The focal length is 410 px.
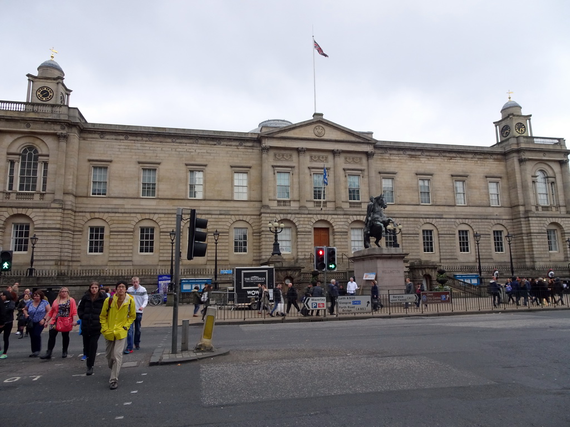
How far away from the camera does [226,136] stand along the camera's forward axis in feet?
127

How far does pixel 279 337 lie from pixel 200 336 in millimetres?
3011

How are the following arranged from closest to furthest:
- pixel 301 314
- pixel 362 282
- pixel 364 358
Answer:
pixel 364 358 → pixel 301 314 → pixel 362 282

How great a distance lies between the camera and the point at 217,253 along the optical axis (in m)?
36.8

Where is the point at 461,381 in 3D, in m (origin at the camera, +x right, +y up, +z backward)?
(3.15, -3.00, -7.41)

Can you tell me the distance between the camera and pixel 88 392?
711 centimetres

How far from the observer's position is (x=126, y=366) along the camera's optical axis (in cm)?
909

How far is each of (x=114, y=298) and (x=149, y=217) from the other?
97.4 feet

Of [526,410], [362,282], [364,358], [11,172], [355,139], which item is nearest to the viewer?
[526,410]

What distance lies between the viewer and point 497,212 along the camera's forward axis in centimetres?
4372

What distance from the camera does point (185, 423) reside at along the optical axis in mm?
5508

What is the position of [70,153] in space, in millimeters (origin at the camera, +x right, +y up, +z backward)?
(-17812, 5013, -34438)

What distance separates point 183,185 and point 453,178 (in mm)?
27398

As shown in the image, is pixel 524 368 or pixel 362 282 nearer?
pixel 524 368

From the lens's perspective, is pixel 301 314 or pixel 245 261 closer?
pixel 301 314

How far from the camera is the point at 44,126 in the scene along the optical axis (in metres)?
33.9

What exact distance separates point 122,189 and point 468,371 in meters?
33.6

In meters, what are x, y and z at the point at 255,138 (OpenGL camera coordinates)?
(-2.83, 7.16, -39.38)

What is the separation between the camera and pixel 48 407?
624 cm

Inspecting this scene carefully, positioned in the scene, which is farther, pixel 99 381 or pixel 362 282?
pixel 362 282

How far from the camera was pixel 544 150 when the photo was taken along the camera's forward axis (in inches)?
1741

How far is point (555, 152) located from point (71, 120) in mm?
47898

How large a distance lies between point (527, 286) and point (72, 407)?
85.1 ft
